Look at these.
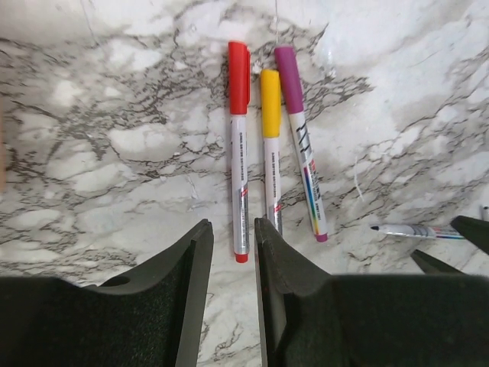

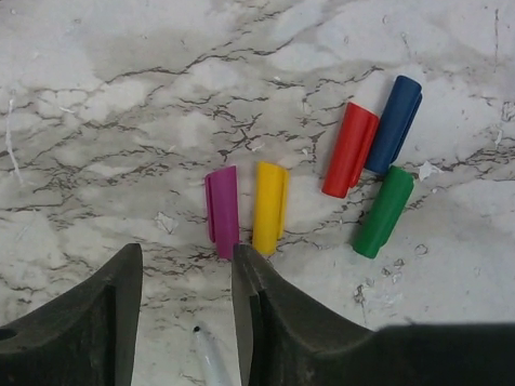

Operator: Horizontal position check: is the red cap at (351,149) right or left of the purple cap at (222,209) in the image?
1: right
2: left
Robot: 1: right
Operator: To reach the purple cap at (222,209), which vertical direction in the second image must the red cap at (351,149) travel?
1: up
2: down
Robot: 2: down
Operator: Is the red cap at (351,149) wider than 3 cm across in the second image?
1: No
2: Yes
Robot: 1: No
